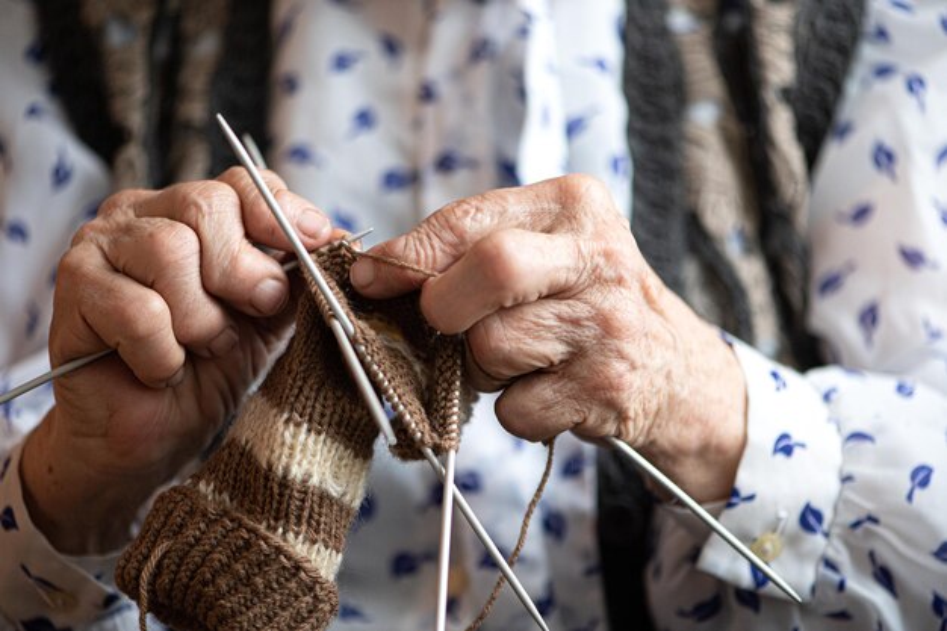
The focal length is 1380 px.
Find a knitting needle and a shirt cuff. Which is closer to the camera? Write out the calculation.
Knitting needle: at (702, 515), depth ≈ 40.5 cm
Shirt cuff: at (779, 480), depth ≈ 45.7 cm
Depths: 40.5 < 45.7
Answer: knitting needle
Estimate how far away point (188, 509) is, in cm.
39.9
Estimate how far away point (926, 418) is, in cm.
47.5
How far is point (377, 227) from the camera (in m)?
0.527
